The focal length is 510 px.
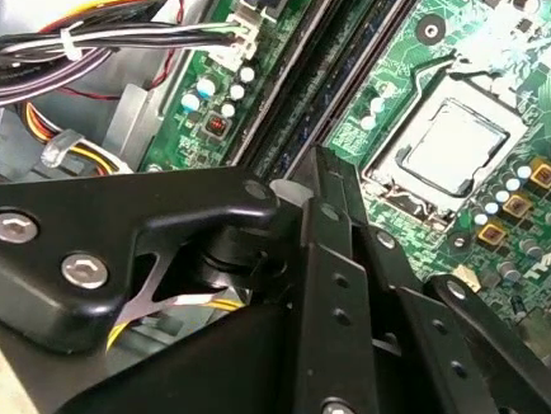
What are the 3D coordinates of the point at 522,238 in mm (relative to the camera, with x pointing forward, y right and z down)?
(249, 124, 16)

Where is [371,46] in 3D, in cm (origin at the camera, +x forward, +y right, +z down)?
(20.3, 3.9, -6.5)

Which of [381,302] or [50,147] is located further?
[50,147]

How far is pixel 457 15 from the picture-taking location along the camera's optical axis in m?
0.200

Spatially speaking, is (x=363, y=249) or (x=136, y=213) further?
(x=363, y=249)

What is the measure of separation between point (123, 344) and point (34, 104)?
0.146m

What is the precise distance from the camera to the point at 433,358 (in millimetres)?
84

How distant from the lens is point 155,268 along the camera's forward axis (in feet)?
0.332

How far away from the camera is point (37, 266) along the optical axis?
7.2 centimetres

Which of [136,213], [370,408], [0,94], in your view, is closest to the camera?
[370,408]

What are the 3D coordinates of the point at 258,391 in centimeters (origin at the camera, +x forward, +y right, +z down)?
(7.2, -0.2, 2.7)

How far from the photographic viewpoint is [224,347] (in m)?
0.077

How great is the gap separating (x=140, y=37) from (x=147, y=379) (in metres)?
0.126

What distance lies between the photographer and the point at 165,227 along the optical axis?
9.6cm

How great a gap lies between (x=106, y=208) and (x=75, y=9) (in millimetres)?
100

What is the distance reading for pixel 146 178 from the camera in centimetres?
10.3

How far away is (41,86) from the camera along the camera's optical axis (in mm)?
171

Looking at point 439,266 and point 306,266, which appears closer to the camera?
point 306,266

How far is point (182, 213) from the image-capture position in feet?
0.324

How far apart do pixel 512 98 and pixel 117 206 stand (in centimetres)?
18.4

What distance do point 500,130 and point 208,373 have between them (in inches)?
7.57

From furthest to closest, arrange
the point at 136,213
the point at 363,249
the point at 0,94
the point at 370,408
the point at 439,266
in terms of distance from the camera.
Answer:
the point at 439,266 > the point at 0,94 > the point at 363,249 > the point at 136,213 > the point at 370,408

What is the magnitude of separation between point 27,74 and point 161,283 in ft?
0.331
